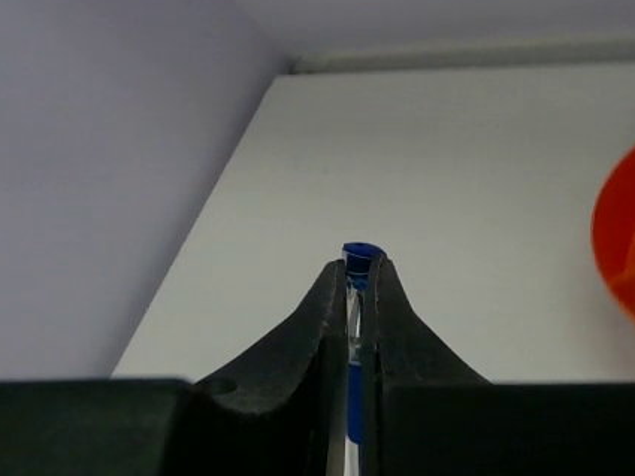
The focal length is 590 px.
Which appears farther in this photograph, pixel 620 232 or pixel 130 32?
pixel 130 32

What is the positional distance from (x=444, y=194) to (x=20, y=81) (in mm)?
436

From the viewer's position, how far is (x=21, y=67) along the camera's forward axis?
609mm

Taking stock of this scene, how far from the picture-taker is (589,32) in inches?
20.17

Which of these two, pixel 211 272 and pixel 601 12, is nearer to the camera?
pixel 601 12

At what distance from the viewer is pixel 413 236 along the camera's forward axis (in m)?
0.525

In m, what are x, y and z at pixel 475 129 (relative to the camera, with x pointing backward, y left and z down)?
(-0.535, -0.148, -0.102)

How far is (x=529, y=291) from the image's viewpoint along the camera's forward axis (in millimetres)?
429

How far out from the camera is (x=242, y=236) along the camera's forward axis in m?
0.686

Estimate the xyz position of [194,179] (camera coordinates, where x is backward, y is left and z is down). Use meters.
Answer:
(-0.751, 0.150, -0.073)

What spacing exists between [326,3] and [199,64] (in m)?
0.172

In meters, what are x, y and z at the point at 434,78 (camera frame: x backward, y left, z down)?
(-0.604, -0.122, -0.168)

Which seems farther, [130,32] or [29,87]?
[130,32]

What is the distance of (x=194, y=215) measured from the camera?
29.92 inches

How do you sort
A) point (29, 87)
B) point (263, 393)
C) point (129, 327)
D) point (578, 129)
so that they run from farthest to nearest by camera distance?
point (129, 327) > point (29, 87) > point (578, 129) > point (263, 393)

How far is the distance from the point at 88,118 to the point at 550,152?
1.580 ft

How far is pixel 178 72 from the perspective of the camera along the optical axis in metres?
0.712

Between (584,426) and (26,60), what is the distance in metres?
0.681

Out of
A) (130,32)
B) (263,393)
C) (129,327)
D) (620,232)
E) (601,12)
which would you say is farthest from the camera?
(129,327)

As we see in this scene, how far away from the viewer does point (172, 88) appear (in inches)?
27.96

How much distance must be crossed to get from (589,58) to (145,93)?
48.1cm

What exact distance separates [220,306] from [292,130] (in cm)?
22.8

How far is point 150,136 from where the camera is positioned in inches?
27.74
